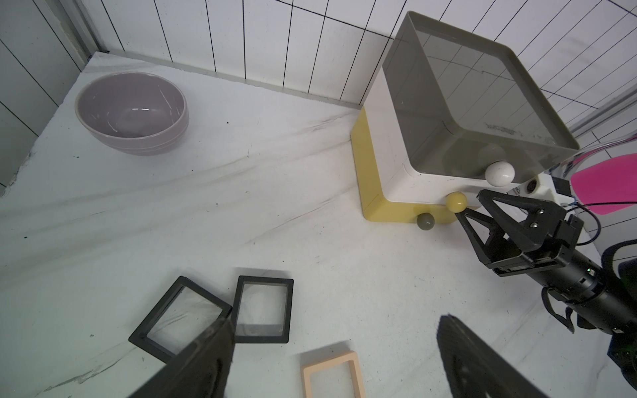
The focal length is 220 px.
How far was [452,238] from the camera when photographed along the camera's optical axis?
1.419ft

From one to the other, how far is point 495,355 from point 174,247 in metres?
0.327

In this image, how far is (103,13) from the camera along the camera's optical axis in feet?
1.221

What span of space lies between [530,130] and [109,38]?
67.3 cm

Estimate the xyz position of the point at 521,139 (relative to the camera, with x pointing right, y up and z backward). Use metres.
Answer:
(0.208, 0.062, -0.242)

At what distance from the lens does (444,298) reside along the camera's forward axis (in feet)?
1.220

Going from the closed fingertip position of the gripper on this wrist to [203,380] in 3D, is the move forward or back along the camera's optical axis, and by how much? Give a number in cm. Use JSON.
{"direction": "back", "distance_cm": 1.9}

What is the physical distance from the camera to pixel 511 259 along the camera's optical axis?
0.861ft

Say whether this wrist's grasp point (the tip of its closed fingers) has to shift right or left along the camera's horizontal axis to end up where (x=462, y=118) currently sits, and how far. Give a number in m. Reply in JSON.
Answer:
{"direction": "right", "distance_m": 0.137}

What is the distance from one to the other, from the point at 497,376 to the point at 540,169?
33.2 centimetres

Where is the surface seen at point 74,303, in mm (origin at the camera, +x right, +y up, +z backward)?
(-267, -102, -234)

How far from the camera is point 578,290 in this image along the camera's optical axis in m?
0.241

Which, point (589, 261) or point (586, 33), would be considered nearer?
point (589, 261)

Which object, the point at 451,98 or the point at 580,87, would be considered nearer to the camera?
the point at 451,98

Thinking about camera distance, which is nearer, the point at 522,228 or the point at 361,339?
the point at 522,228

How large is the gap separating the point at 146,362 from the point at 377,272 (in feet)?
0.981

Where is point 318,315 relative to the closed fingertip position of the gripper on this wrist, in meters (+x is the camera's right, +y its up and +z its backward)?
(-0.014, -0.096, -0.206)

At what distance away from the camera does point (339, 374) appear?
0.281m

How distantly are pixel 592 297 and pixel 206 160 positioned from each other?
509mm

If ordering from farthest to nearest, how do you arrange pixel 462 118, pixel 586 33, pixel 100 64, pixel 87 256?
pixel 586 33, pixel 100 64, pixel 87 256, pixel 462 118

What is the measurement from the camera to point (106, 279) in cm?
25.0

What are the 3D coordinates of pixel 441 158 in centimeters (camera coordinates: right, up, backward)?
(12.6, 4.3, -25.0)

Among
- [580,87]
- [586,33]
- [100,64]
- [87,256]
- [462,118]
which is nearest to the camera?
[462,118]

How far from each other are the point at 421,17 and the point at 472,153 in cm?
19.1

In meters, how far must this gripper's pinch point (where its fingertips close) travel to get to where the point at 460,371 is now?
0.049

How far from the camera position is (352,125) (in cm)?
48.5

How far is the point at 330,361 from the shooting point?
0.885 ft
